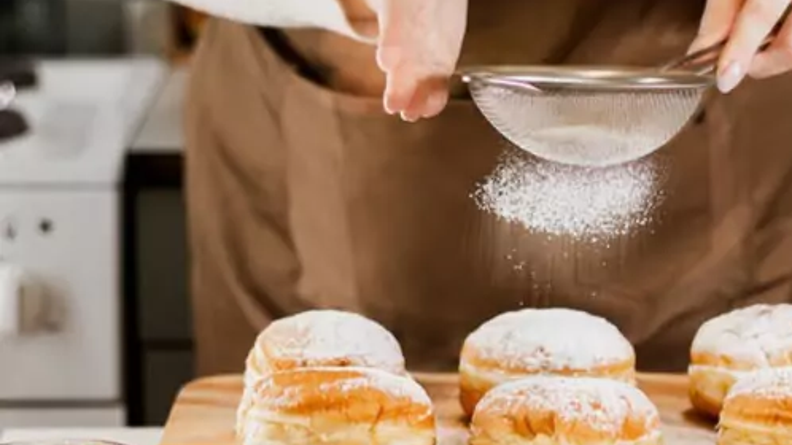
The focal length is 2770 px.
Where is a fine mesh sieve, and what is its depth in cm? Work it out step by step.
Location: (592, 105)
Opposite edges: (484, 112), (713, 83)
Size in the image = √((713 − 484)² + (112 − 83)²) = 231 px
True size ≈ 11.0 cm
Distance from the camera = focal length × true size / size in the image = 2770 × 11.0 / 231 = 131.9 cm
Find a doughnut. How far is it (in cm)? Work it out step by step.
Location: (337, 428)
Opposite edges: (237, 426), (434, 429)
Size in the image = √((434 − 237)² + (429 − 426)²) = 197 px
True size ≈ 8.8 cm
Distance from the camera = focal length × true size / size in the image = 2770 × 8.8 / 197 = 123.7 cm
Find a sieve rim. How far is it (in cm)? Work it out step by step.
Location: (584, 78)
Opposite edges: (457, 72), (714, 81)
Size in the image = √((714 − 457)² + (81 − 72)²) = 257 px
True size ≈ 12.1 cm
Distance from the camera = focal length × true size / size in the image = 2770 × 12.1 / 257 = 130.4 cm
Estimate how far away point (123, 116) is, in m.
1.953
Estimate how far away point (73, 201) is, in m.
1.833
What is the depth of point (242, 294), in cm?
164.9
